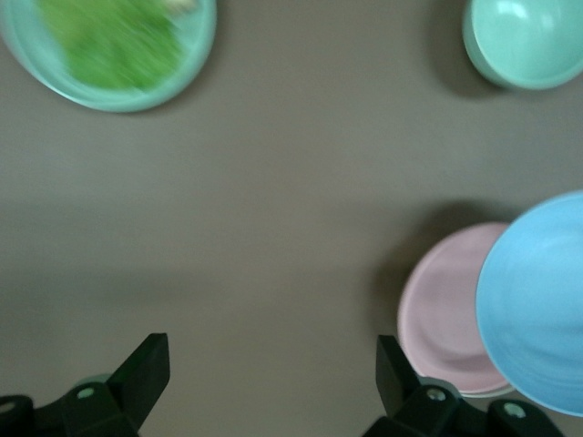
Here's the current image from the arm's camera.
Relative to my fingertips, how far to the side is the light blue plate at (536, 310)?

right 270 millimeters

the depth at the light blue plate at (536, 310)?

376 millimeters

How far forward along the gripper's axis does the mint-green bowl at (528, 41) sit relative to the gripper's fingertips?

227 millimeters

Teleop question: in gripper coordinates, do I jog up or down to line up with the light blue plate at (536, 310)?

down

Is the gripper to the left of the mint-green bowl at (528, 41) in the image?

yep

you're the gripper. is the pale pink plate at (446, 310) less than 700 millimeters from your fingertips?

yep

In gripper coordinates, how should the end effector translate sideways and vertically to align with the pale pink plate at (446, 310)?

right 182 millimeters, down 58 millimeters

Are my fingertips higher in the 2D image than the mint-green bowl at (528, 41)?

nope

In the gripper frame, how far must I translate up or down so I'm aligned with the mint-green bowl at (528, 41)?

up 234 millimeters

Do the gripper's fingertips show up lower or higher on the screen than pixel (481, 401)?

higher

